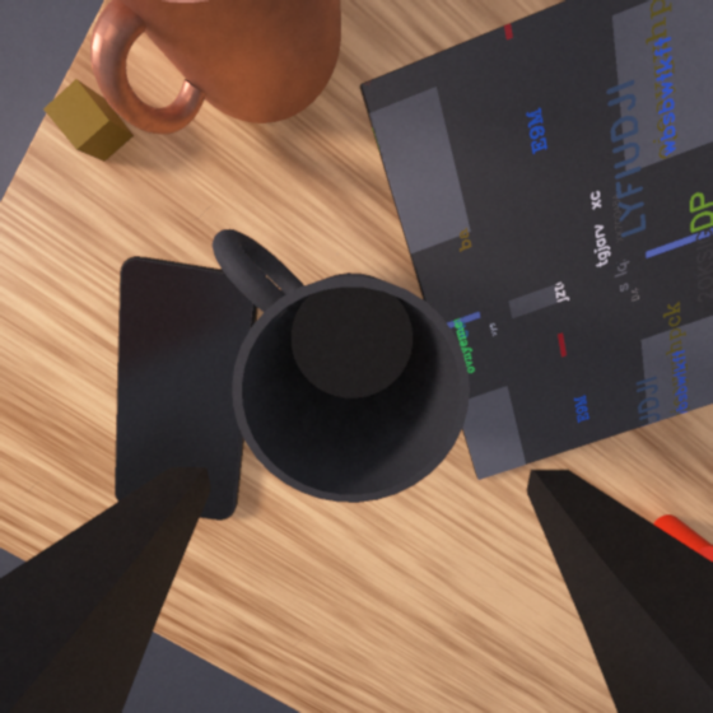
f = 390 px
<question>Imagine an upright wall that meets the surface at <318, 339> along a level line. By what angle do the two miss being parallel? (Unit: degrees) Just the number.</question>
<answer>90</answer>
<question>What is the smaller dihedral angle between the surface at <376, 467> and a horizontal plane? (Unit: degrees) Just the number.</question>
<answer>90</answer>
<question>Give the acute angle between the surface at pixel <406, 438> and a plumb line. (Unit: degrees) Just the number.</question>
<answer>0</answer>
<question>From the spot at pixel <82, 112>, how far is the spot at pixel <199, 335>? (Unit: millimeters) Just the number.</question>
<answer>114</answer>
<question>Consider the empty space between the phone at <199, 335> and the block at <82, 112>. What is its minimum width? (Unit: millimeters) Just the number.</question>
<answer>49</answer>
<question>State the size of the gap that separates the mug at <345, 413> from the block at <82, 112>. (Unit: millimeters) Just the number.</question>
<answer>85</answer>
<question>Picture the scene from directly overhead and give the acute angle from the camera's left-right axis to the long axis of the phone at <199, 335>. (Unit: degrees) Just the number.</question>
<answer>81</answer>
